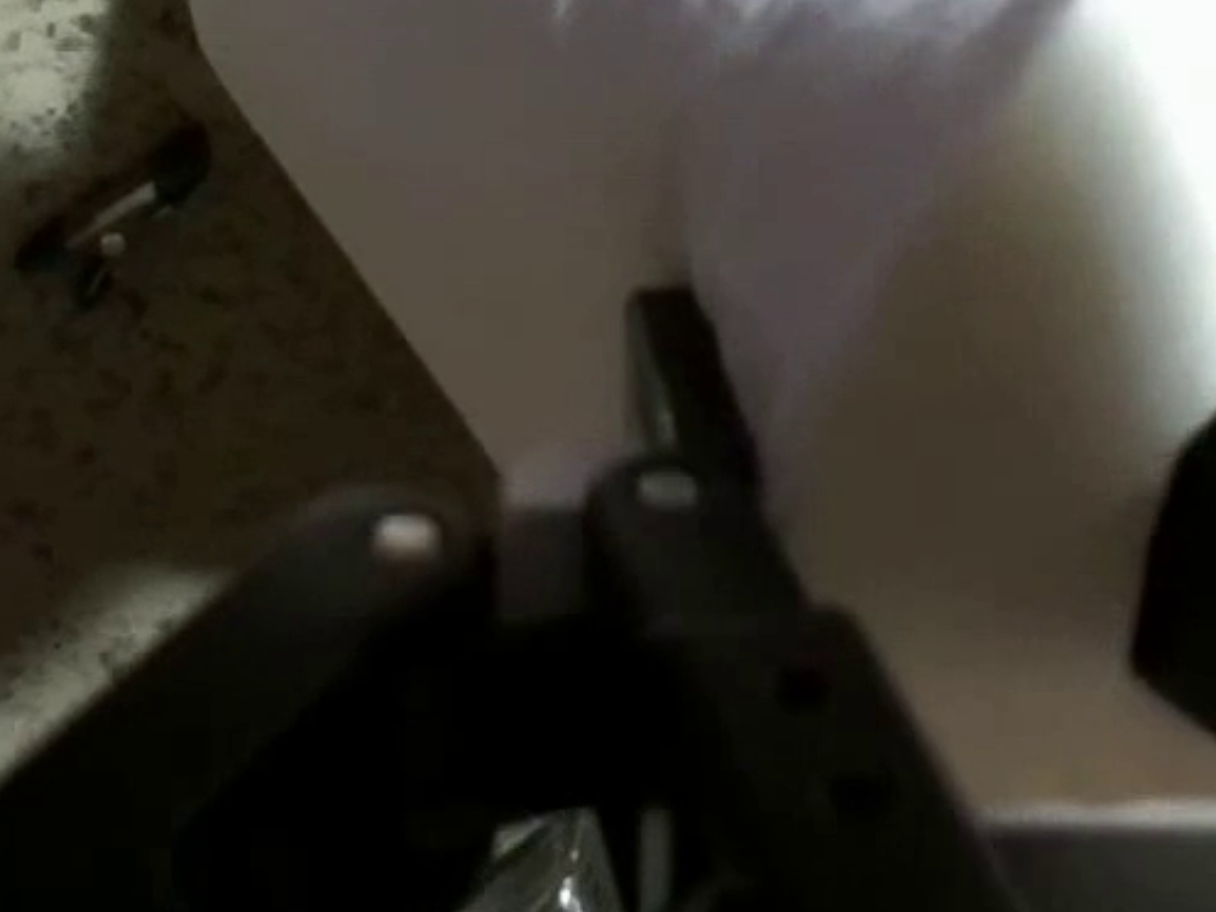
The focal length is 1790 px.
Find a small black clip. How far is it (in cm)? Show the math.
Position in the image: (84, 243)
Endpoints: (58, 272), (204, 127)
Size in pixels = √((204 - 58)² + (272 - 127)²) = 206 px
Physical size ≈ 5.3 cm
Depth = focal length · physical size / size in pixels = 1790 · 5.3 / 206 = 46.1 cm
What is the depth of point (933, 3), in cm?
12.9
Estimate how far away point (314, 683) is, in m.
0.104
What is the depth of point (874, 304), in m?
0.124
